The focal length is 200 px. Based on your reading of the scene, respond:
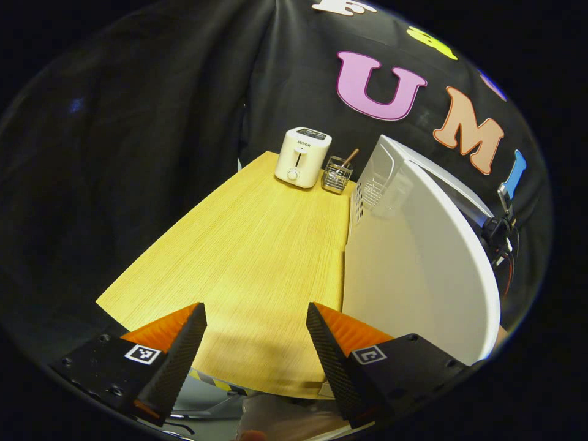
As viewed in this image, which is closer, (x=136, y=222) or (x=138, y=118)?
(x=138, y=118)

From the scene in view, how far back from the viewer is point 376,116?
579 mm

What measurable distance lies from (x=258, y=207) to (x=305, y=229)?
0.12m

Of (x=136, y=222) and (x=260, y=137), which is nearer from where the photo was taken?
(x=136, y=222)

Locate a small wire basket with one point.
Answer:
(336, 174)

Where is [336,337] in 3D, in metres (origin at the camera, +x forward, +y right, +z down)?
(0.093, 0.028, 0.075)

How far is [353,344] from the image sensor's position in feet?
0.27

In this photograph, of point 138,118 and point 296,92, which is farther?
point 296,92

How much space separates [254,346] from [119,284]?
230 mm

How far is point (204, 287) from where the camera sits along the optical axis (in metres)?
0.26

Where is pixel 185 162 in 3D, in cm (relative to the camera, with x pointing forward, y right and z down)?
(51.7, -33.0, -21.1)

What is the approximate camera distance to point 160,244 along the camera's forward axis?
0.916 ft

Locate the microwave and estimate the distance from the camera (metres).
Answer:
(411, 257), 0.188 metres

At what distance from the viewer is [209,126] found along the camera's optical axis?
0.54 meters

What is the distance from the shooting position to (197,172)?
60.9cm

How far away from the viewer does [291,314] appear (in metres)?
0.27

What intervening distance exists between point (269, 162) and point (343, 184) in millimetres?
276

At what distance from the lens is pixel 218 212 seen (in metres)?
0.39

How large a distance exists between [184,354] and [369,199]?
425mm

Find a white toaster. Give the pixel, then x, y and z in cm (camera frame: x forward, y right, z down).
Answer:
(302,156), at (50.2, 2.7, -19.5)

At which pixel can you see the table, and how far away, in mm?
(245,245), 349 mm
